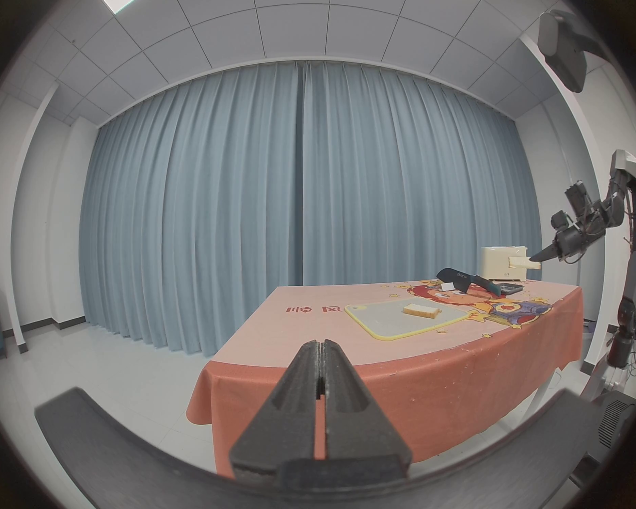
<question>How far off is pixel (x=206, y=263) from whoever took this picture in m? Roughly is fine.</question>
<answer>~1.3 m.</answer>
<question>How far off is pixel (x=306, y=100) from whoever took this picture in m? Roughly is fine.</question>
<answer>~1.2 m.</answer>
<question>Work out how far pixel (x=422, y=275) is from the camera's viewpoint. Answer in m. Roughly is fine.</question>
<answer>~1.3 m.</answer>
